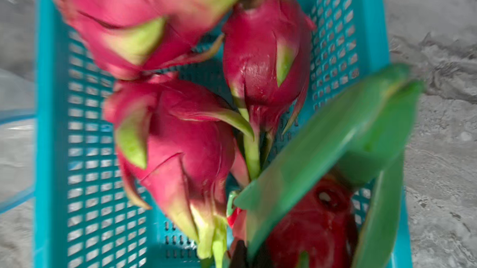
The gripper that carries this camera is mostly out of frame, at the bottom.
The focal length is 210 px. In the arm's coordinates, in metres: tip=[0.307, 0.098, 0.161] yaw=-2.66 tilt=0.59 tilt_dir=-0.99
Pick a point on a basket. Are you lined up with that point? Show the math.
Basket: pixel (51, 146)
Where the gripper would land: (253, 253)
Gap right in the picture ≈ -0.159 m
Gap up in the picture ≈ 0.049 m
Picture right, in the arm's axes = (cos(yaw), sin(yaw)) = (cos(-2.66), sin(-2.66)) = (-0.886, -0.463)
Picture up, in the arm's axes = (-sin(yaw), cos(yaw)) = (0.463, -0.886)
Move = gap right × picture right + gap up × picture up = -0.159 × (-0.886, -0.463) + 0.049 × (0.463, -0.886) = (0.164, 0.030) m
Target = tip + move = (0.307, 0.098) + (0.164, 0.030) = (0.471, 0.128) m
Length of the move = √(0.164² + 0.030²) = 0.167 m
Lined up (within 0.02 m)? 0.167 ≥ 0.02, so no
